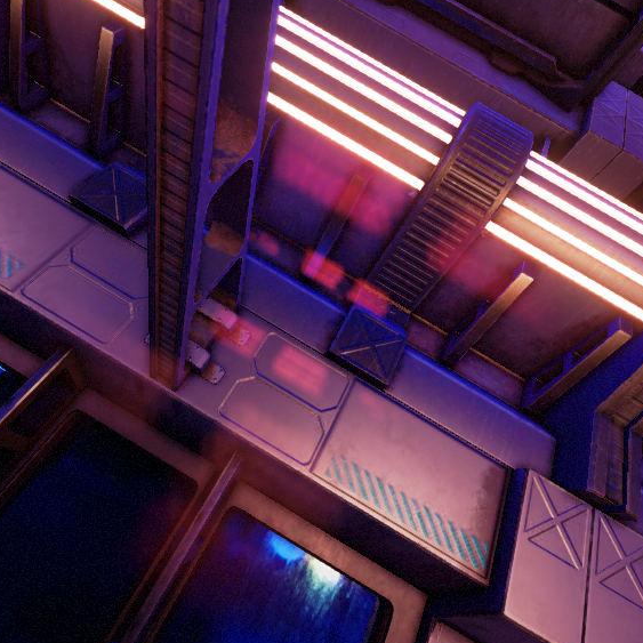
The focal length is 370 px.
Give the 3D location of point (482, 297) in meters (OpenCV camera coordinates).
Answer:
(1.09, -0.17, 2.51)

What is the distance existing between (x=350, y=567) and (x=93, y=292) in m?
2.28

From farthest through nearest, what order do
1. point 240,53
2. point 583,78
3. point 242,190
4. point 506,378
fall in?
point 583,78, point 506,378, point 242,190, point 240,53

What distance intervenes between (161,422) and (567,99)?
547cm

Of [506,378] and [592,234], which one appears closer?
[592,234]

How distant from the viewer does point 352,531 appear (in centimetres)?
220

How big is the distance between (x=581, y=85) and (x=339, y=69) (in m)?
3.74

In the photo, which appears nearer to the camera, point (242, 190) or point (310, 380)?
point (242, 190)

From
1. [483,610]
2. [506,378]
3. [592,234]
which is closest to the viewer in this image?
[483,610]

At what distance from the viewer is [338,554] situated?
2.34 metres

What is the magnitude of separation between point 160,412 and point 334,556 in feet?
4.60

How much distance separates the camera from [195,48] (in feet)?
2.46

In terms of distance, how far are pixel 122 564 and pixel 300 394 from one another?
147 cm

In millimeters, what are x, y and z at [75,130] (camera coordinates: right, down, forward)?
(-1863, -1445, 2688)

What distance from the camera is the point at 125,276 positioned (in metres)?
2.16

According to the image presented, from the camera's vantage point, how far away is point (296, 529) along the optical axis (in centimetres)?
234

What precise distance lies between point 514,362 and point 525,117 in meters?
3.28

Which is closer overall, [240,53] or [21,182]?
[240,53]

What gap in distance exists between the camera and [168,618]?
214 cm

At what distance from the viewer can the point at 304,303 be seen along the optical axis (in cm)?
239

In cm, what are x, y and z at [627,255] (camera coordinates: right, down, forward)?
(178, -39, 216)

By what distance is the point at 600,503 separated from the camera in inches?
86.1

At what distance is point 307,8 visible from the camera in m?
4.37
